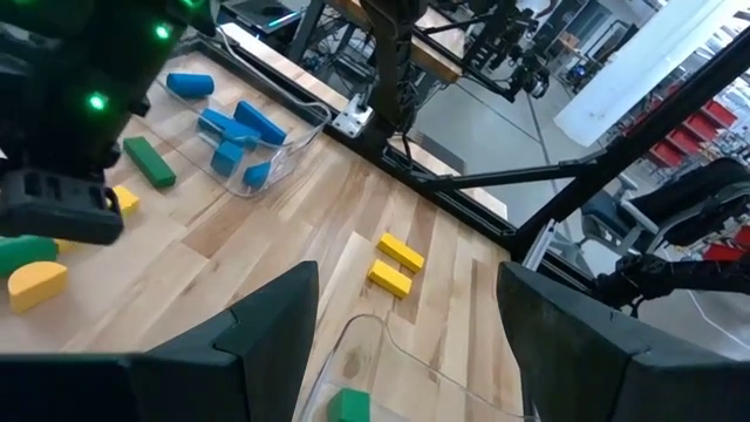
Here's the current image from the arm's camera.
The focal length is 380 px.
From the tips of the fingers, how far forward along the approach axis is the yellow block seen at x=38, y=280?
16.9 cm

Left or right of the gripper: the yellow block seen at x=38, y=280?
left

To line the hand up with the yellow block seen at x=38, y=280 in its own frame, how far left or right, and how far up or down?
28.5 cm to the left, 9.8 cm down

